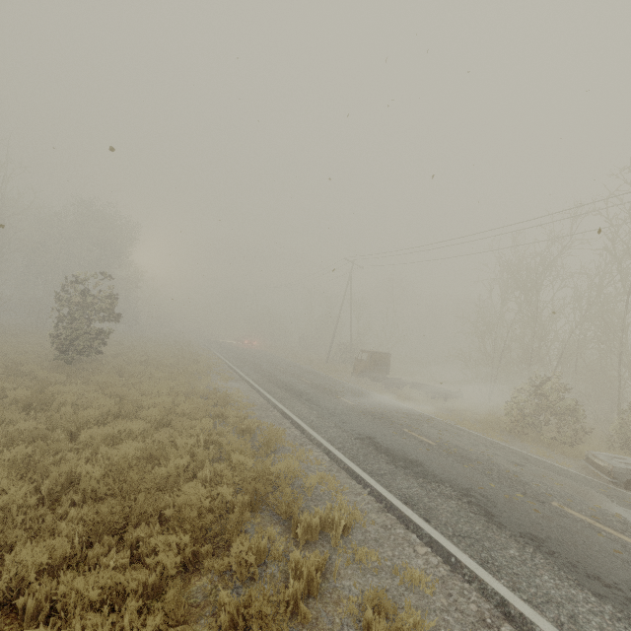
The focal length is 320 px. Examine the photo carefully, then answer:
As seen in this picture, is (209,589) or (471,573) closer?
(209,589)

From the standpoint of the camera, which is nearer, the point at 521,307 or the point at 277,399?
the point at 277,399

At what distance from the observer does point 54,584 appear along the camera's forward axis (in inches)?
146

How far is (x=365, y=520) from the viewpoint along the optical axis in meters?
5.98

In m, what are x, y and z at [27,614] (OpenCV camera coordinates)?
(-3.08, 3.20, 3.38)

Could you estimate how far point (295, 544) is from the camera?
16.6ft

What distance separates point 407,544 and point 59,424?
871 cm

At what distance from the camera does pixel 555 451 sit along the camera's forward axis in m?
12.0

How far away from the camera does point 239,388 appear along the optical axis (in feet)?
53.1

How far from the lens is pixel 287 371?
23.3 m

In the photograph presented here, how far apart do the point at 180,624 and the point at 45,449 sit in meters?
5.18

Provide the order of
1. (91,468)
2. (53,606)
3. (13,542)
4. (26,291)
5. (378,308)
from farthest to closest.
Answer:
(378,308) → (26,291) → (91,468) → (13,542) → (53,606)

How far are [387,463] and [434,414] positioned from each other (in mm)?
9106

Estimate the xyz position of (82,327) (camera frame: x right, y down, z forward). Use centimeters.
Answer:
(-1158, 61, 1567)

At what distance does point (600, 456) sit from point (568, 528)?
18.6ft

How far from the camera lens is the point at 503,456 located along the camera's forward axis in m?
10.0

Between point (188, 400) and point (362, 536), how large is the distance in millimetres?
7623

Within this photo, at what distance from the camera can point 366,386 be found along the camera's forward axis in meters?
21.6

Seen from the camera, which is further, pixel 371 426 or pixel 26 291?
pixel 26 291

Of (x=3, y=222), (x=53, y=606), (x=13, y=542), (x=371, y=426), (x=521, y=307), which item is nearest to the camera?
(x=53, y=606)

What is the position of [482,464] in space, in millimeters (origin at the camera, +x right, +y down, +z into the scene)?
(4751, 4246, 8969)

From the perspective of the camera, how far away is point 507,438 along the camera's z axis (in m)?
13.5
